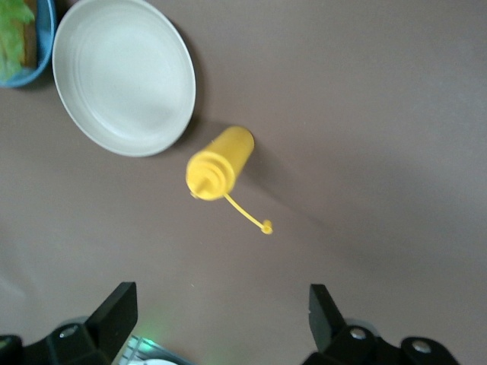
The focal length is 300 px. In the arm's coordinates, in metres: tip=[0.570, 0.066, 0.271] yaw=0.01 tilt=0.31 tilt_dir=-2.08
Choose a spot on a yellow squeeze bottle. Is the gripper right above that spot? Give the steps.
Yellow squeeze bottle: pixel (214, 169)
Where the gripper would land: (264, 155)
Offset right in the image: about -0.036 m
Offset up in the image: about 0.027 m, ignoring height (the point only appears below the landing spot because of the viewpoint)
Image right, in the arm's axes = (cos(yaw), sin(yaw)) = (cos(0.01), sin(0.01)) = (1.000, 0.010)
Image up, in the arm's axes = (-sin(yaw), cos(yaw)) = (-0.010, 1.000)
Move = offset right * image right + offset up * image up = -0.036 * (1.000, 0.010) + 0.027 * (-0.010, 1.000) = (-0.036, 0.027) m
New position = tip + move = (0.570, 0.066) + (-0.036, 0.027) = (0.534, 0.093) m
Length of the move = sqrt((-0.036)^2 + 0.027^2) = 0.045 m
Lined up (within 0.02 m)? 0.045 >= 0.02, so no
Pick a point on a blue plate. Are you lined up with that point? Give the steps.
Blue plate: pixel (46, 20)
Where the gripper would land: (264, 155)
Offset right in the image: about -0.284 m
Offset up in the image: about 0.175 m
Image right, in the arm's axes = (cos(yaw), sin(yaw)) = (cos(0.01), sin(0.01)) = (1.000, 0.010)
Image up, in the arm's axes = (-sin(yaw), cos(yaw)) = (-0.010, 1.000)
Move = offset right * image right + offset up * image up = -0.284 * (1.000, 0.010) + 0.175 * (-0.010, 1.000) = (-0.286, 0.172) m
New position = tip + move = (0.570, 0.066) + (-0.286, 0.172) = (0.284, 0.238) m
Length of the move = sqrt((-0.286)^2 + 0.172^2) = 0.334 m
Lined up (within 0.02 m)? 0.334 >= 0.02, so no
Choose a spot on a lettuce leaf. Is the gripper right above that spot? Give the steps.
Lettuce leaf: pixel (16, 13)
Where the gripper would land: (264, 155)
Offset right in the image: about -0.308 m
Offset up in the image: about 0.181 m
Image right, in the arm's axes = (cos(yaw), sin(yaw)) = (cos(0.01), sin(0.01)) = (1.000, 0.010)
Image up, in the arm's axes = (-sin(yaw), cos(yaw)) = (-0.010, 1.000)
Move = offset right * image right + offset up * image up = -0.308 * (1.000, 0.010) + 0.181 * (-0.010, 1.000) = (-0.310, 0.178) m
New position = tip + move = (0.570, 0.066) + (-0.310, 0.178) = (0.260, 0.244) m
Length of the move = sqrt((-0.310)^2 + 0.178^2) = 0.357 m
Lined up (within 0.02 m)? 0.357 >= 0.02, so no
